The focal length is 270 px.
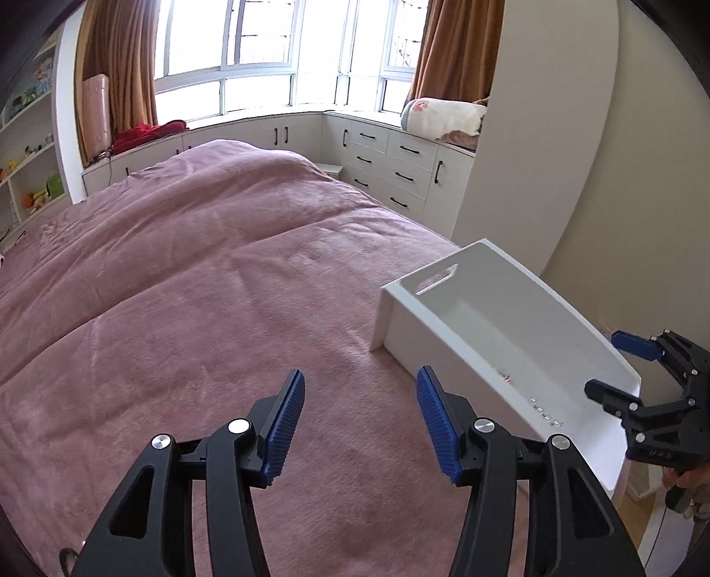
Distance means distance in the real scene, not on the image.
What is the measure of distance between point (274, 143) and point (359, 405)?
1940 millimetres

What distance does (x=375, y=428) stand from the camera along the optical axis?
241 mm

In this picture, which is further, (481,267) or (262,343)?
(481,267)

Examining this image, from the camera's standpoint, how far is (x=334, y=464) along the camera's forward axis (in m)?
0.215

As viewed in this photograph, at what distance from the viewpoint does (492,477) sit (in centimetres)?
5.1

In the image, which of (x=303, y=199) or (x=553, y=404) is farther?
(x=303, y=199)

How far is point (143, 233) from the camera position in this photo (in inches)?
16.10

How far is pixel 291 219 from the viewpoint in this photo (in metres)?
0.498

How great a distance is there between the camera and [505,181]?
0.728 meters

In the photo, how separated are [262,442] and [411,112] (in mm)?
1529

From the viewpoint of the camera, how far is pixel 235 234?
446mm

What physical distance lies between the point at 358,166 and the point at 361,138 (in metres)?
0.200

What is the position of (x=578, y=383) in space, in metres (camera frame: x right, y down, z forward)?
(0.285, 0.099, 0.256)

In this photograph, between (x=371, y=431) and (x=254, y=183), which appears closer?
(x=371, y=431)

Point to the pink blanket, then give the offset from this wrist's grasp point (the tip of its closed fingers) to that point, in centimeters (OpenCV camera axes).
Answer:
(199,288), offset (-23.4, -6.1, 22.6)

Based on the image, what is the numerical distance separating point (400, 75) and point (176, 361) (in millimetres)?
2427

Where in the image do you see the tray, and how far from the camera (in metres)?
(443,328), 0.213 metres

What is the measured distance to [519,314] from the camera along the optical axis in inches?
12.18

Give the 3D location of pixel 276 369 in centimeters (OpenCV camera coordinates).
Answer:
(-8.8, 6.8, 27.8)
